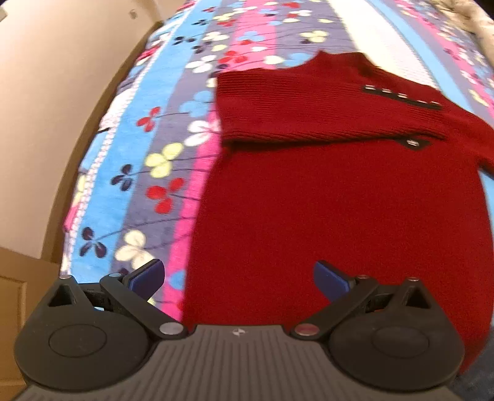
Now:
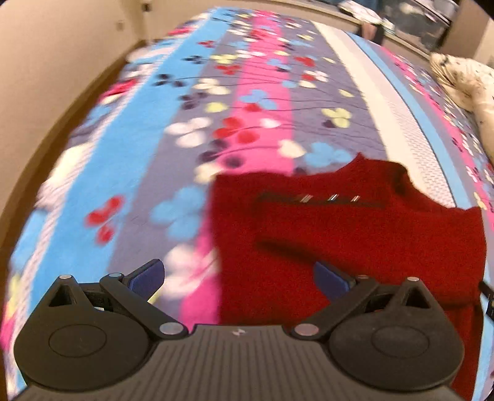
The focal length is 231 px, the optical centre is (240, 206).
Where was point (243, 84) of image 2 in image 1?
[238, 30]
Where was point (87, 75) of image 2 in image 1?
[116, 60]
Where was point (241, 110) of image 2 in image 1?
[237, 45]
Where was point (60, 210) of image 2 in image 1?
[117, 125]
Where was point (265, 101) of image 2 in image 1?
[256, 36]
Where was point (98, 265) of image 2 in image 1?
[144, 143]
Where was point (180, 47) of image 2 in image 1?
[189, 16]
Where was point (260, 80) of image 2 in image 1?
[252, 25]
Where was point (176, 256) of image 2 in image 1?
[195, 125]
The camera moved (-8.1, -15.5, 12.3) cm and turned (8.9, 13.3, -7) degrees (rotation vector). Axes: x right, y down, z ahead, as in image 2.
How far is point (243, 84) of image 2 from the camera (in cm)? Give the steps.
In image 1: (238, 30)
Lens distortion: too large to triangulate
Depth ≈ 45.4 cm
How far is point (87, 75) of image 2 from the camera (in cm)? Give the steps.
In image 1: (116, 60)
Lens distortion: too large to triangulate
Depth ≈ 106.4 cm
